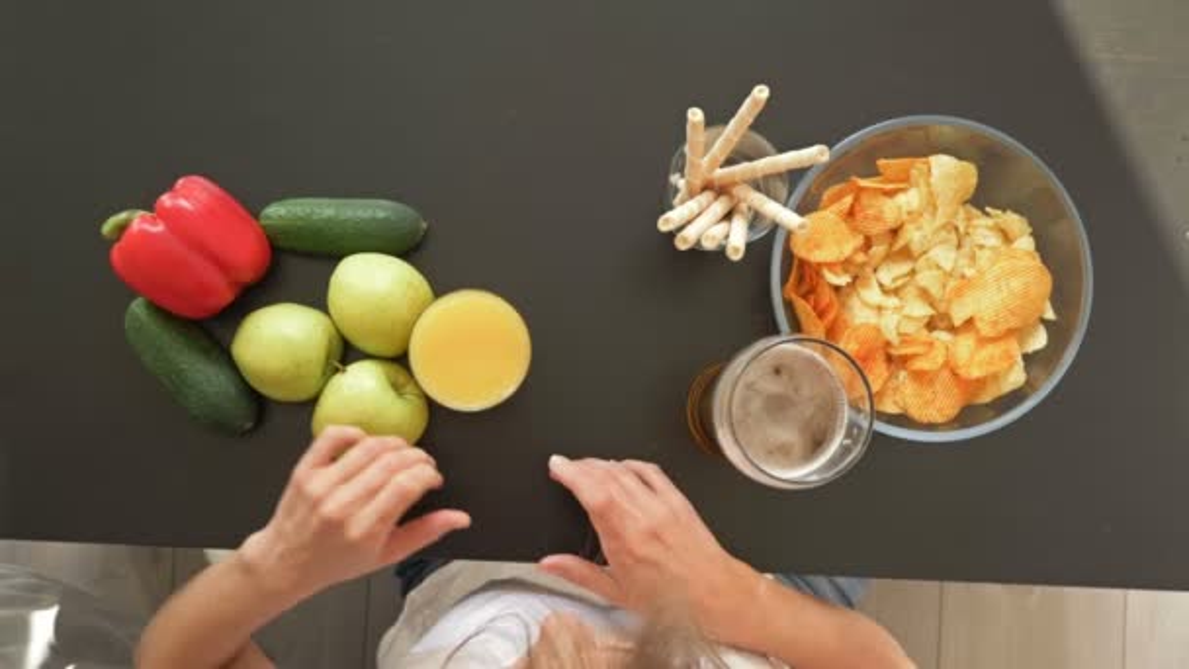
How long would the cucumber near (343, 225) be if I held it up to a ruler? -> Around 11.1 cm.
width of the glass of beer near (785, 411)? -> Around 10.1 cm.
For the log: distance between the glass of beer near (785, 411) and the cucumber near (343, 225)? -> Around 32.1 cm.
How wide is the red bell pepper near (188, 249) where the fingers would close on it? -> Around 9.2 cm.
